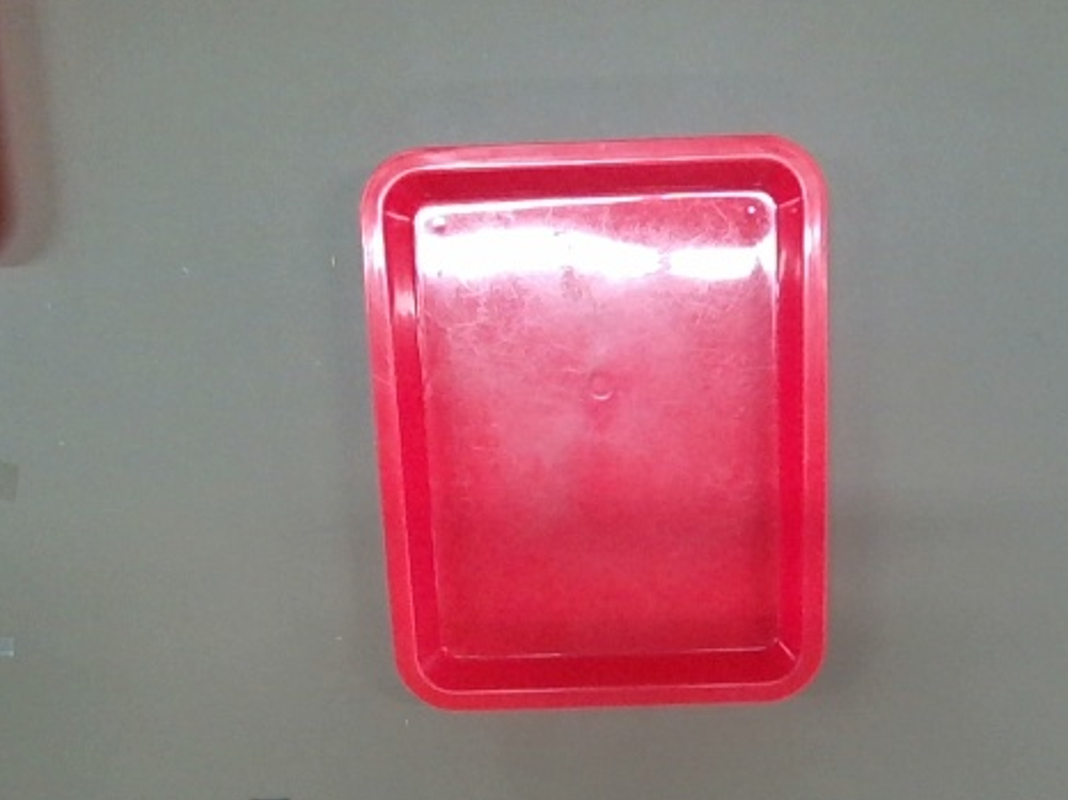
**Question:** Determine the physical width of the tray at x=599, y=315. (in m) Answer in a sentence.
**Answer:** Measured across, the tray at x=599, y=315 comes to 0.262m.

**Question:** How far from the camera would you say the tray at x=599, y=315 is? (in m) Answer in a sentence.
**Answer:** The distance from the camera to the tray at x=599, y=315 is 0.537m.

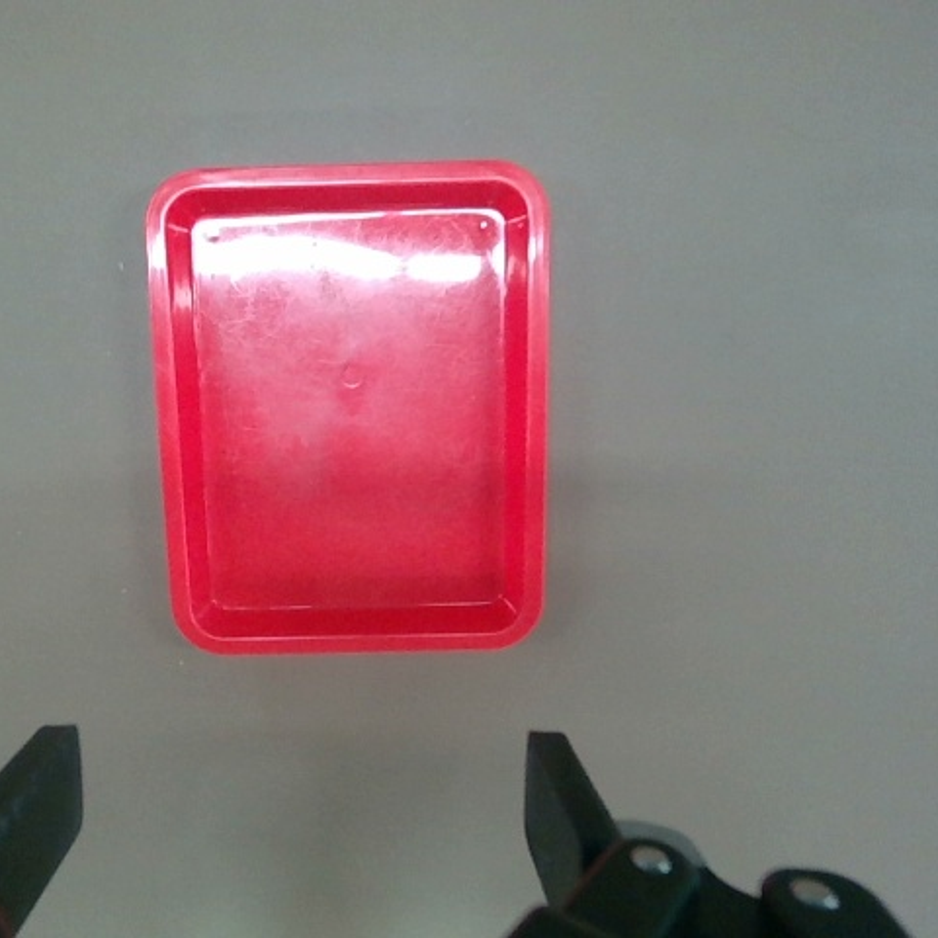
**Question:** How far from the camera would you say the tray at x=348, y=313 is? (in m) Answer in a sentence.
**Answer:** The distance from the camera to the tray at x=348, y=313 is 0.529m.

